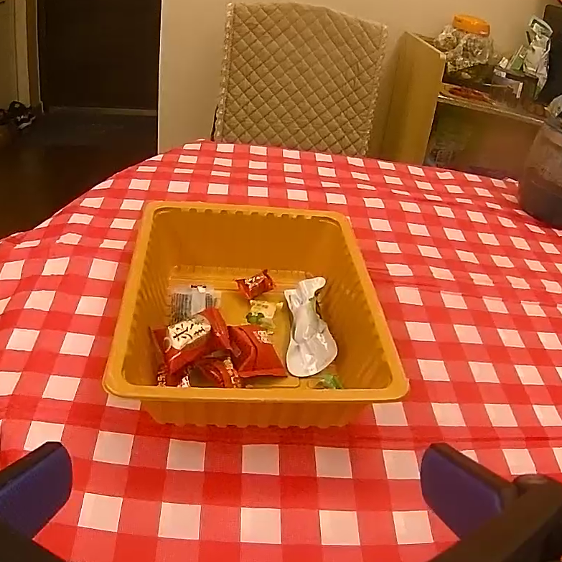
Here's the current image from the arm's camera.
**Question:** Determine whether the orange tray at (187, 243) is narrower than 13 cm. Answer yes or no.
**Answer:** No.

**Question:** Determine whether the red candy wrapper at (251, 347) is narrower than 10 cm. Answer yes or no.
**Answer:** Yes.

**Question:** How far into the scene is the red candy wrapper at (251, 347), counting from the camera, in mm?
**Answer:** 457 mm.

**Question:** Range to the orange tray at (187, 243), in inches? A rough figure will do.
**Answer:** 23 in.

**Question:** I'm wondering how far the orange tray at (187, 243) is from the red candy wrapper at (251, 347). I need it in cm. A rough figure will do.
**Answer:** 17 cm.

